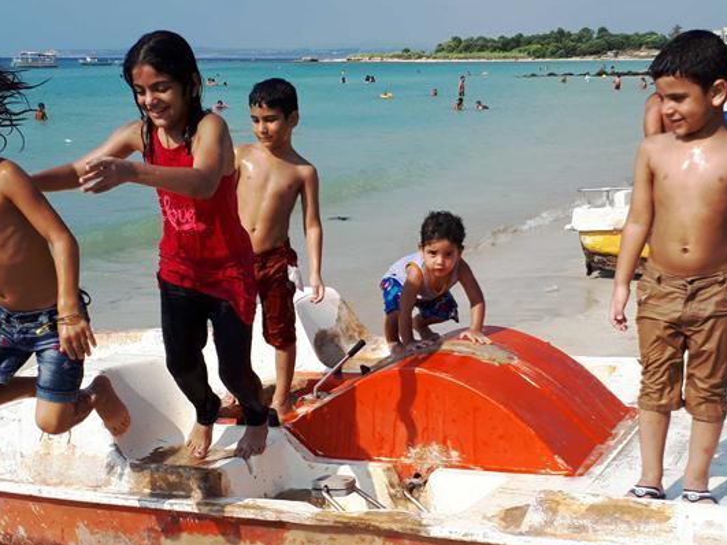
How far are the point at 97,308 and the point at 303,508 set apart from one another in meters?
6.32

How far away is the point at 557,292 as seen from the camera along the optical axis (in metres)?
9.24

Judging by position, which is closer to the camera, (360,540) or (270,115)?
(360,540)

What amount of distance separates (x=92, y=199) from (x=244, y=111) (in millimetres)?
24254

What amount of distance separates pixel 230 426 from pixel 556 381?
1.44 metres

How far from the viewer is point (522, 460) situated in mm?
4004

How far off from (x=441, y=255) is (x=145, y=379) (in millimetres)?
1467

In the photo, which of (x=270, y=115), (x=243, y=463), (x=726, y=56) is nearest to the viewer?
(x=726, y=56)

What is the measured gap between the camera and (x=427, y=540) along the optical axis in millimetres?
3213

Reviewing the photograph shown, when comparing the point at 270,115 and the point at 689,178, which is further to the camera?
the point at 270,115

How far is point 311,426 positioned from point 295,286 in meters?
0.96

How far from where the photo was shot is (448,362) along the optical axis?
420 centimetres

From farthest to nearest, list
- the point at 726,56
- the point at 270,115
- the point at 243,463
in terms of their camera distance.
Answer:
the point at 270,115, the point at 243,463, the point at 726,56

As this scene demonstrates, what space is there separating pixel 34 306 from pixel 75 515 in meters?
0.86

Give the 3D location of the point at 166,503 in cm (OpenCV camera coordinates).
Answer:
(-72, 85, 359)

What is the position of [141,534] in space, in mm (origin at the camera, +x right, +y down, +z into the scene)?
(-855, 1011, 3771)

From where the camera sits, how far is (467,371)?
414cm

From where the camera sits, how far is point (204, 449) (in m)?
4.05

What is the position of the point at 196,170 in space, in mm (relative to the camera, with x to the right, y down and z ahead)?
(-547, -334, 3218)

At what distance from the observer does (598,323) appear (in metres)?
7.98

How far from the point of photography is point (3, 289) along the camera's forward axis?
11.9ft

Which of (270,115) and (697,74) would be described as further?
(270,115)

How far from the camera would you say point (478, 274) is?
10393 millimetres
